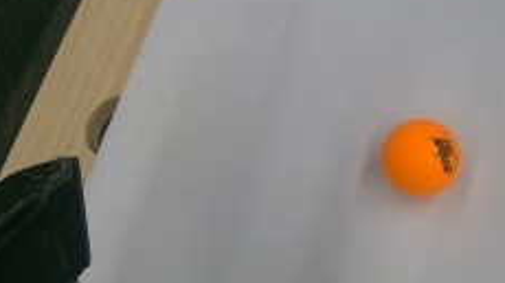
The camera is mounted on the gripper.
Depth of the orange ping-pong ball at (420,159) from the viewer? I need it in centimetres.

23.1 cm

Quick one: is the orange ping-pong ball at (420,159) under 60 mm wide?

yep

